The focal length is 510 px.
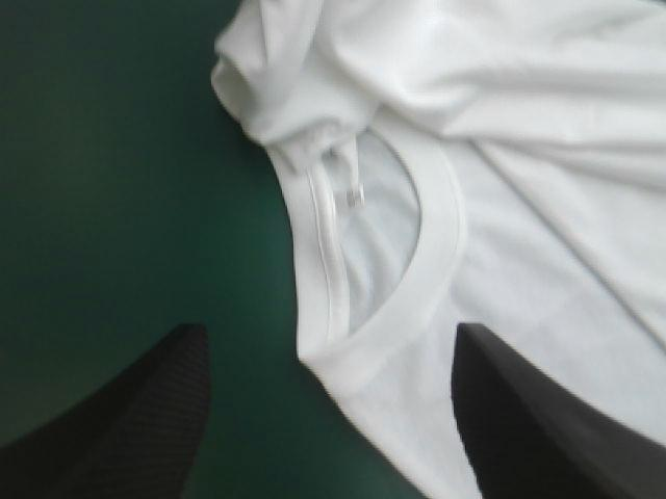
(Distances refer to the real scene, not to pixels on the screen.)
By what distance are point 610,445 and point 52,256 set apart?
267 mm

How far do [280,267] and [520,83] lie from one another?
0.568ft

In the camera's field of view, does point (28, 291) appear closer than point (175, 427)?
No

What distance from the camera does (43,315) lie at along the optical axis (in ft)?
0.851

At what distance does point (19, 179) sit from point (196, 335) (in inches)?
8.85

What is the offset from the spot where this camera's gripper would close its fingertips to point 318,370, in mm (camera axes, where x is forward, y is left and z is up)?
(134, 6, -41)

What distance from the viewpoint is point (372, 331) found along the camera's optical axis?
260mm

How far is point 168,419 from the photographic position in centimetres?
9.4

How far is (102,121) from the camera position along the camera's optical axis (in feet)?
0.947

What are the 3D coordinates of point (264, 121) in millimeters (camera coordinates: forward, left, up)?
(284, 35, 57)

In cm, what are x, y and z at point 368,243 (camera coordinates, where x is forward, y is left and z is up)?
(27.0, -2.1, -1.0)

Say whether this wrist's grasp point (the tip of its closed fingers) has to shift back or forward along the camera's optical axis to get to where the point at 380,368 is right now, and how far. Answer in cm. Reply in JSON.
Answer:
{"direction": "forward", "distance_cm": 13.5}

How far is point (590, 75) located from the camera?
300 mm

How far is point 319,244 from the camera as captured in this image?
10.57 inches

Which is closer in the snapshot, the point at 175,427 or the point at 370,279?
the point at 175,427

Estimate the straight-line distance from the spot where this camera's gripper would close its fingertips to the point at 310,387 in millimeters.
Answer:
142

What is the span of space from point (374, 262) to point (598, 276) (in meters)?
0.117

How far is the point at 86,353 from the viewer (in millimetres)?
254

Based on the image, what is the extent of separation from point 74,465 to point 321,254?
20.5 cm

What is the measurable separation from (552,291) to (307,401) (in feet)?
0.448

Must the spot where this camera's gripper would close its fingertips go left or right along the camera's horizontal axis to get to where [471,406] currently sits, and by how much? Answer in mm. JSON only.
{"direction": "right", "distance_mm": 28}

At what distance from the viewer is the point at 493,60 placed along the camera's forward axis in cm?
30.1

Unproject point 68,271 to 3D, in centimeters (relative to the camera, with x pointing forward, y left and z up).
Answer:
(26.5, 13.3, -2.5)

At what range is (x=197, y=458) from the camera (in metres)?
0.243
